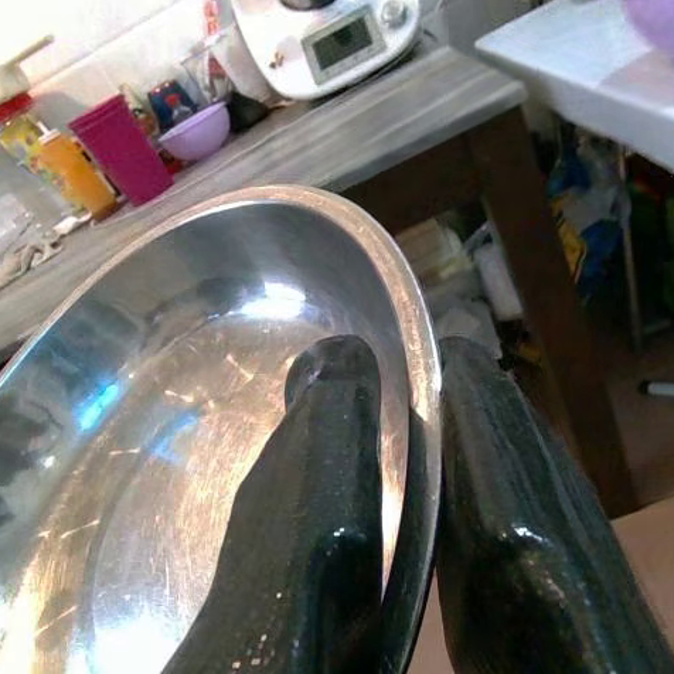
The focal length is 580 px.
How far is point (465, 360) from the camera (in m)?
0.086
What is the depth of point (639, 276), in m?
1.079
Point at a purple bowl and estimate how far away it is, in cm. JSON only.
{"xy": [196, 136], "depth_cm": 99.6}
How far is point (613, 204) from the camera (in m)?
0.877
